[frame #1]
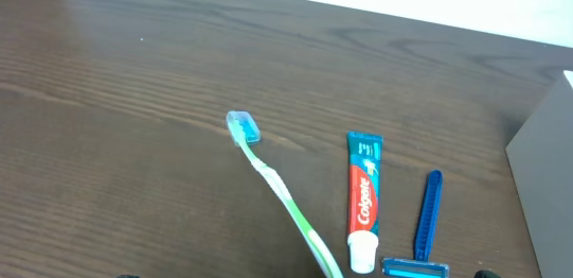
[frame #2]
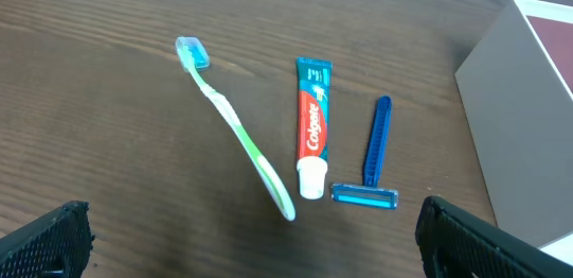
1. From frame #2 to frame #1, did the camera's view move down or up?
up
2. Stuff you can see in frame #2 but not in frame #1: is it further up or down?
down
